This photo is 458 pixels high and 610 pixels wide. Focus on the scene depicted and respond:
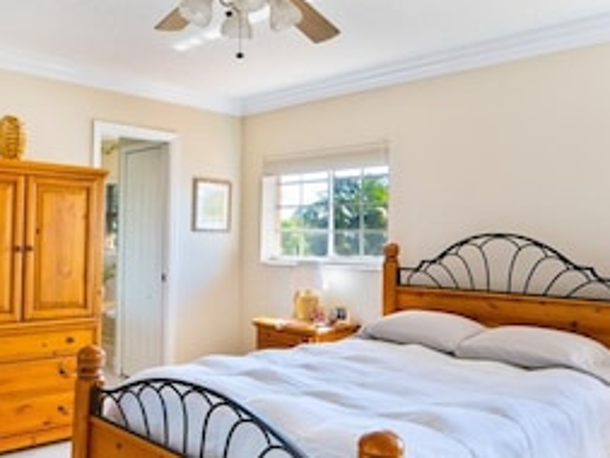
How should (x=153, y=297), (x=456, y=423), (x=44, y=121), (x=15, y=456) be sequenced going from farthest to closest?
(x=153, y=297), (x=44, y=121), (x=15, y=456), (x=456, y=423)

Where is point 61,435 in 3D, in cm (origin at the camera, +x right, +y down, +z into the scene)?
(-151, 127, 378)

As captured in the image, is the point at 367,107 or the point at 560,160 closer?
the point at 560,160

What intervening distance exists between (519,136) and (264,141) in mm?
2291

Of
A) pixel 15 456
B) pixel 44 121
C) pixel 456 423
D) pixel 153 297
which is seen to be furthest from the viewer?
pixel 153 297

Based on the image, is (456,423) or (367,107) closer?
(456,423)

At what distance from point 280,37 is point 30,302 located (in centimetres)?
219

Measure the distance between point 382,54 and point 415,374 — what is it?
86.0 inches

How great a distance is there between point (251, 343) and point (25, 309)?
227 centimetres

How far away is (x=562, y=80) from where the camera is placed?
3554 mm

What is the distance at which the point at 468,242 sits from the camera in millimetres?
3915

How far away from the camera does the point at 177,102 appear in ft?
16.6

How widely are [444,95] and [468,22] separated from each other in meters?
0.67

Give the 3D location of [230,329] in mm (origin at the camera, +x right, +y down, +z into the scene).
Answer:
(-661, 877, 5413)

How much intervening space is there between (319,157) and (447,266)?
4.47 ft

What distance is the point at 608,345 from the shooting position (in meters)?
3.20

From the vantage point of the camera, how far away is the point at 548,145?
3602mm

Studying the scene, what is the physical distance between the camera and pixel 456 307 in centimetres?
379

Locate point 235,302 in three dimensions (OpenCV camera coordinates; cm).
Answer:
(-62, 65, 546)

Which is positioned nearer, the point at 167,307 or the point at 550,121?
the point at 550,121

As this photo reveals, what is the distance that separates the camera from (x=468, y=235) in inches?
155

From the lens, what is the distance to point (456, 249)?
13.1 ft

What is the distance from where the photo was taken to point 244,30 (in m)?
2.40
